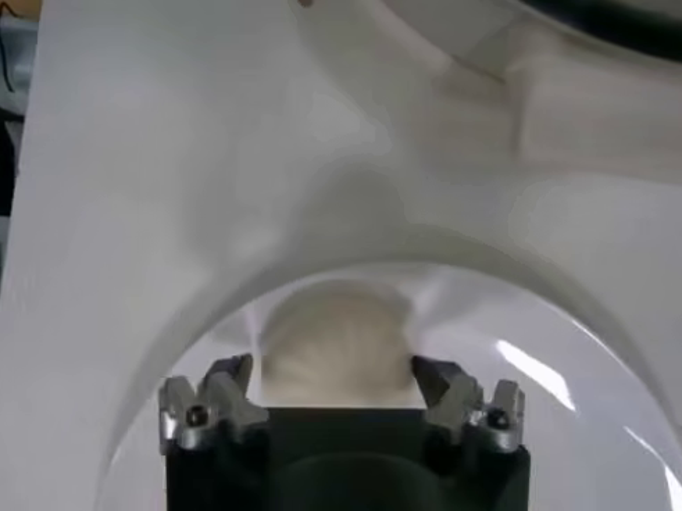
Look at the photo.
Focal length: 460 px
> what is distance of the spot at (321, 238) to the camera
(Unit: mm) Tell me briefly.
About 260 mm.
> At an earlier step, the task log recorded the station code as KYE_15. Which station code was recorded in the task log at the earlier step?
The recorded station code was KYE_15.
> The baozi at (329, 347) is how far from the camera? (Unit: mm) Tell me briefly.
About 236 mm from the camera.
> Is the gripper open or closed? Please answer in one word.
Open
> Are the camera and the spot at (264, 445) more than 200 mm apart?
no
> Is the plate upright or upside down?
The plate is resting upright on the table.
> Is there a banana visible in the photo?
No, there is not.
